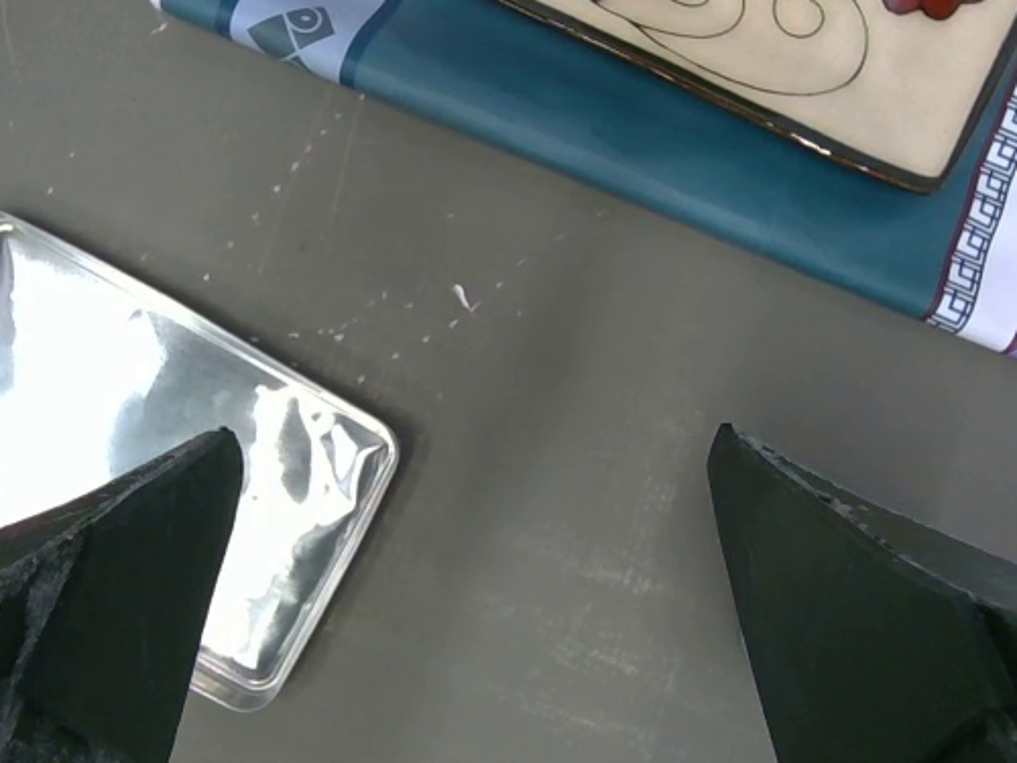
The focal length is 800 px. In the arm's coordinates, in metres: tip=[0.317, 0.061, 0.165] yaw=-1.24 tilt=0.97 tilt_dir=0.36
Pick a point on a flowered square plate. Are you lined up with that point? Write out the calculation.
Flowered square plate: at (857, 29)
Where the gripper would land if lowered straight down: (496, 433)
Gap right in the picture ≈ 0.131 m
Gap up in the picture ≈ 0.147 m
Picture right, in the arm's axes = (cos(yaw), sin(yaw)) = (cos(-1.24), sin(-1.24)) = (0.325, -0.946)
Picture up, in the arm's axes = (-sin(yaw), cos(yaw)) = (0.946, 0.325)
Move = gap right × picture right + gap up × picture up = 0.131 × (0.325, -0.946) + 0.147 × (0.946, 0.325) = (0.182, -0.076) m
Goal = tip + move = (0.317, 0.061) + (0.182, -0.076) = (0.499, -0.015) m
Length of the move = √(0.182² + (-0.076)²) = 0.197 m
Lined up (within 0.02 m)? 0.197 ≥ 0.02, so no
